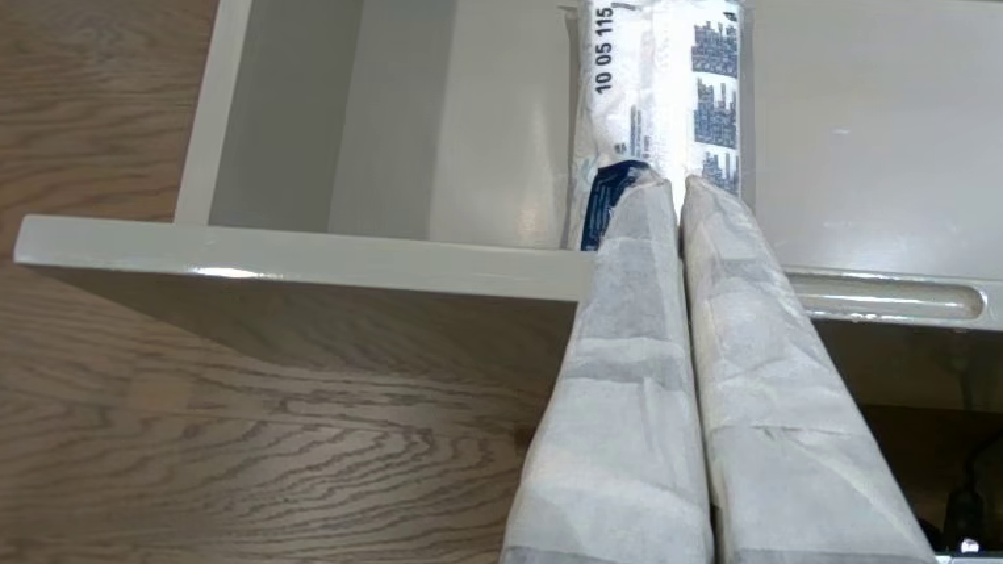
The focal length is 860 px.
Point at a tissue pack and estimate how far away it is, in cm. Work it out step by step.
Position in the image: (659, 95)
Opposite edges: (578, 116), (739, 126)
Apparent size = sqrt((739 - 578)**2 + (126 - 116)**2) = 161 px
Physical size ~ 9.7 cm
Distance = focal length * physical size / apparent size = 860 * 9.7 / 161 = 51.8 cm
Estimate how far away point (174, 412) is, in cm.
89.8
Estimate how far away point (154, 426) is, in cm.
89.4
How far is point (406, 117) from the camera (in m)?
0.55
